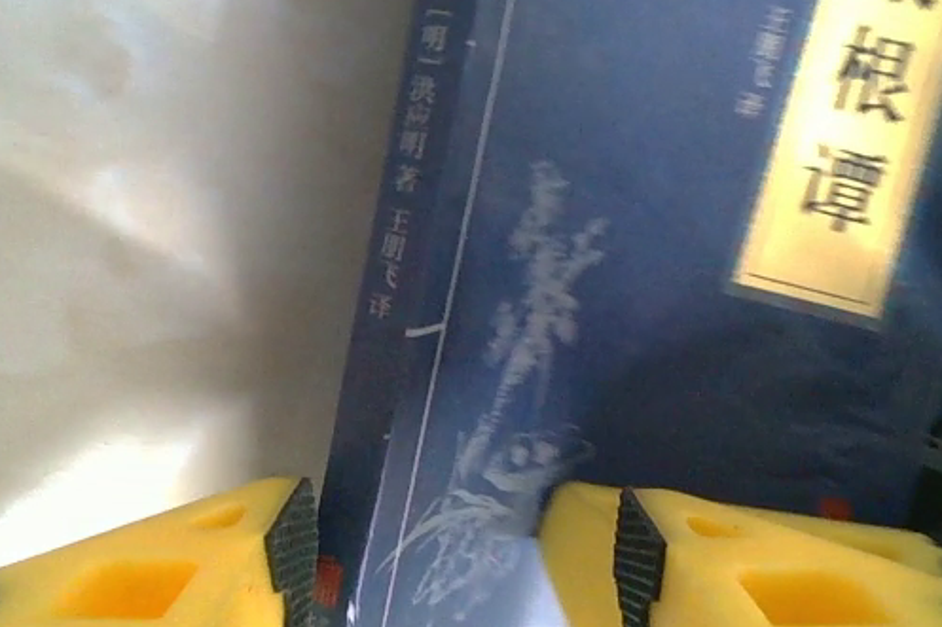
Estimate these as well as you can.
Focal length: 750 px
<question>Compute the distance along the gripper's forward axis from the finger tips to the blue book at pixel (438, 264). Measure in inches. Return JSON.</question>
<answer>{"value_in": 0.5}</answer>
